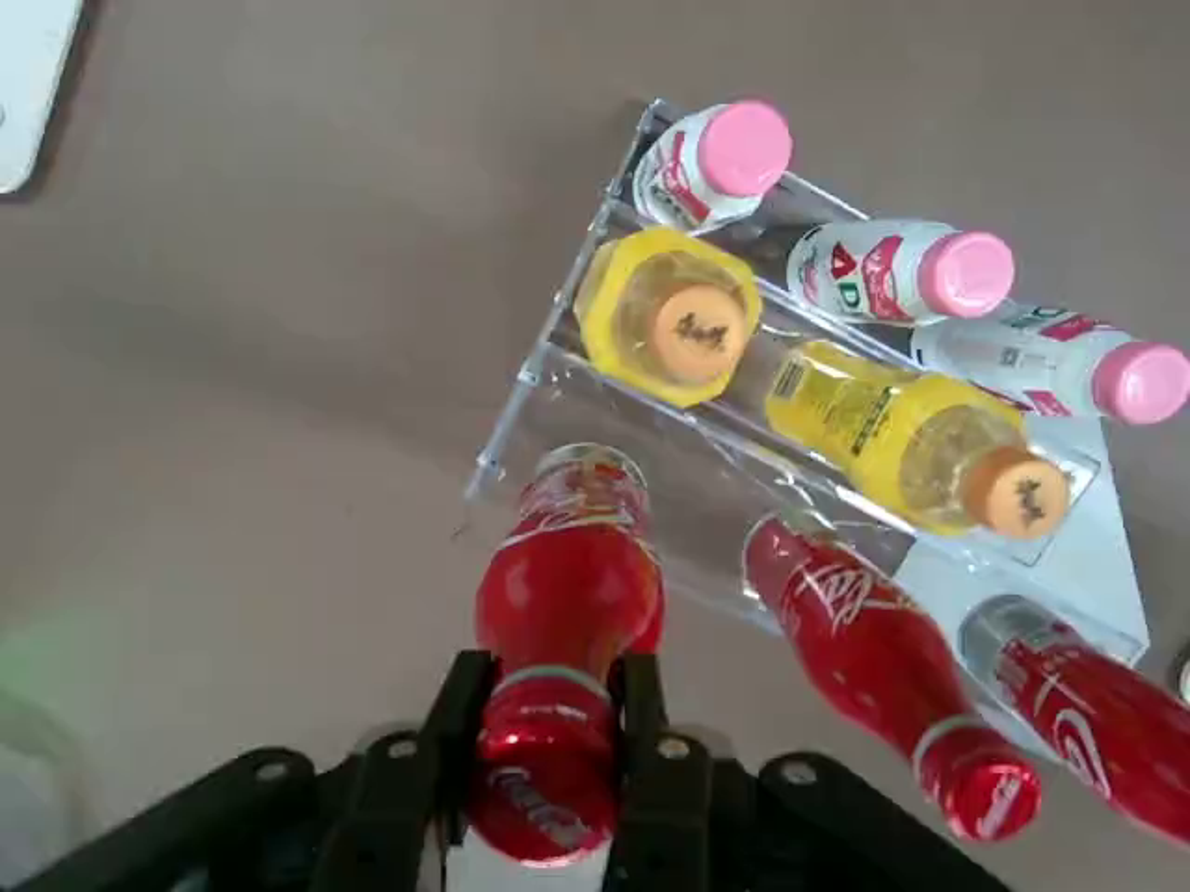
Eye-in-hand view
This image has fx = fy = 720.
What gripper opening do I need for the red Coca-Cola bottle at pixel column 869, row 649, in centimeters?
4.3 cm
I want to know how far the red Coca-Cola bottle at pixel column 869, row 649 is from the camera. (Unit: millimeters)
250 mm
